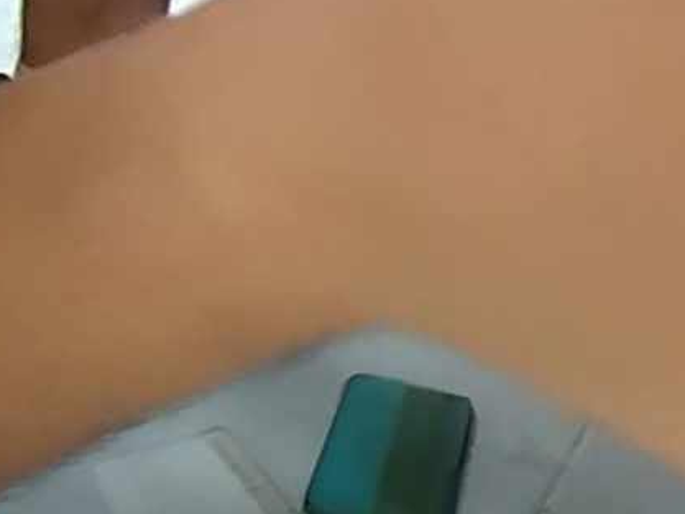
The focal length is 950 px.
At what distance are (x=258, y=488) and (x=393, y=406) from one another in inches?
4.10

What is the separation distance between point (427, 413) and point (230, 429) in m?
0.116

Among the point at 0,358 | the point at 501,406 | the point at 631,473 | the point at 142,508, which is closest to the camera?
the point at 0,358

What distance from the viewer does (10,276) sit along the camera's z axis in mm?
322

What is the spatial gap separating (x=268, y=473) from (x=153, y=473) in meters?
0.061

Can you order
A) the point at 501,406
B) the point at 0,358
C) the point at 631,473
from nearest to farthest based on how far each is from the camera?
the point at 0,358 → the point at 631,473 → the point at 501,406

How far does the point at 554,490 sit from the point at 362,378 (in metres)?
0.133

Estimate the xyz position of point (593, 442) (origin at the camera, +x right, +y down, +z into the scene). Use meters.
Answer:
(0.146, 0.108, 0.548)

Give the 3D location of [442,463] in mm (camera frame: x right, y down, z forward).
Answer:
(56, 115, 527)

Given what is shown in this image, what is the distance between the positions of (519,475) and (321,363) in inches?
5.85

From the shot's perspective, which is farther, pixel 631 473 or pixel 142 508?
pixel 631 473

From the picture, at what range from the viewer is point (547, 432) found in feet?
1.850

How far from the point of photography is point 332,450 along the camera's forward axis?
0.519 metres

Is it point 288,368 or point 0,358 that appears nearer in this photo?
point 0,358

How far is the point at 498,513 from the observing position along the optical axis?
498 millimetres

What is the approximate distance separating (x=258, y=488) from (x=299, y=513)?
26 mm

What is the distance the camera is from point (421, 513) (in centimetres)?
49.0

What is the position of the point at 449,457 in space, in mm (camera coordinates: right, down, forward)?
(60, 113, 531)

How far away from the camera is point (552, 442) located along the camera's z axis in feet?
1.821

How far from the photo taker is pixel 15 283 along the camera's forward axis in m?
0.323

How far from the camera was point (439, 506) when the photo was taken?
0.499 metres

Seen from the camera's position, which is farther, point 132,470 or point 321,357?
point 321,357

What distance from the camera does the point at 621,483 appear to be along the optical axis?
52.1 cm
